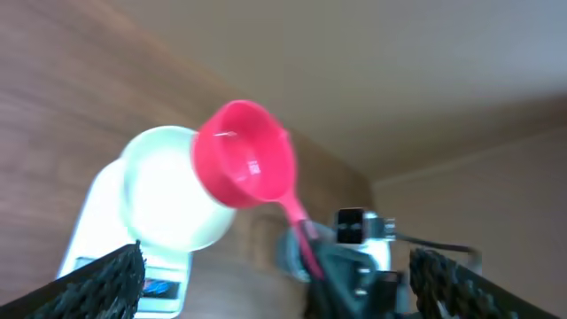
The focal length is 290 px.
What's the distance from my viewpoint to the pink scoop cup? Roughly 10.4 inches from the viewpoint.
Project the fingertip-to-white scale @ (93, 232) vector onto the approach axis: how long is it? 8.0 inches along the approach axis.
Give me the side offset to the white scale, measured from the fingertips. 9.2 inches left.
is the pink scoop cup on the gripper's right side nope
left shift needed to align gripper with the white bowl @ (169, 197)? yep
